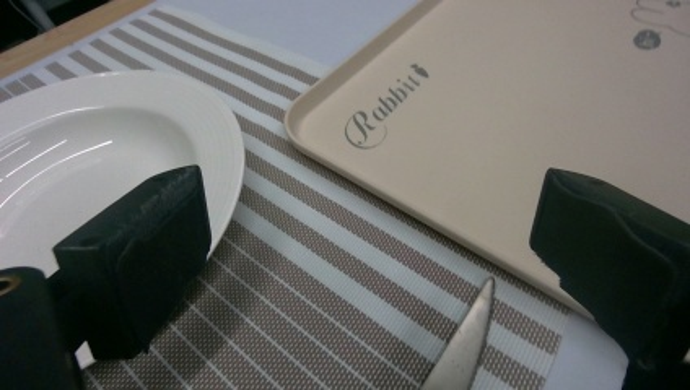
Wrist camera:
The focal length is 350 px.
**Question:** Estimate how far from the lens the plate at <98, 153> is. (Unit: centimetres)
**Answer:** Looks like 24.6 cm.

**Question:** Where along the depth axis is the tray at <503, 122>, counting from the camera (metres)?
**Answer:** Estimated at 0.248 m.

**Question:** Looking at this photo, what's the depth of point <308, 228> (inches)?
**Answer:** Approximately 8.2 in.

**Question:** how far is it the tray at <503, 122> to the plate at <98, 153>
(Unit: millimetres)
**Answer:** About 286 mm.

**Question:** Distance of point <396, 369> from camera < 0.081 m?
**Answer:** no

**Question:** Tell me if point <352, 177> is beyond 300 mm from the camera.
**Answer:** no

